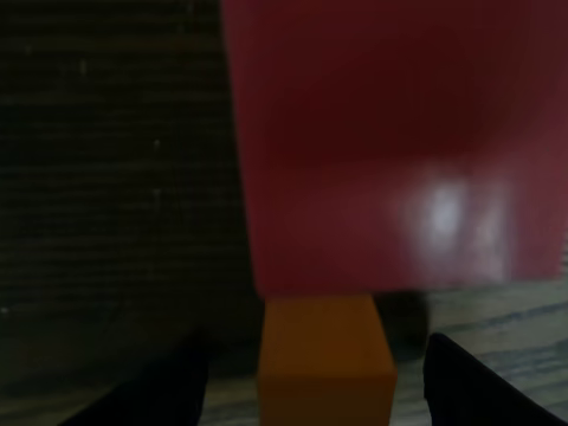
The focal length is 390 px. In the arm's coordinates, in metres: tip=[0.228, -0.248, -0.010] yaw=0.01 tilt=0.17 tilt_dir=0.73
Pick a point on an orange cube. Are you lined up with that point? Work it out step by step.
Orange cube: at (324, 362)
Going straight down, the gripper lands at: (314, 349)
Offset right in the image ≈ 0.001 m
Offset up in the image ≈ 0.017 m (measured in the arm's xy plane; from this camera angle, the point appears below the landing spot)
Image right, in the arm's axes = (cos(yaw), sin(yaw)) = (cos(0.01), sin(0.01)) = (1.000, 0.010)
Image up, in the arm's axes = (-sin(yaw), cos(yaw)) = (-0.010, 1.000)
Move = offset right · image right + offset up · image up = 0.001 · (1.000, 0.010) + 0.017 · (-0.010, 1.000) = (0.001, 0.017) m
Target = tip + move = (0.228, -0.248) + (0.001, 0.017) = (0.229, -0.231) m
Distance to move = √(0.001² + 0.017²) = 0.017 m
Lined up (within 0.02 m)? 0.017 < 0.02, so yes
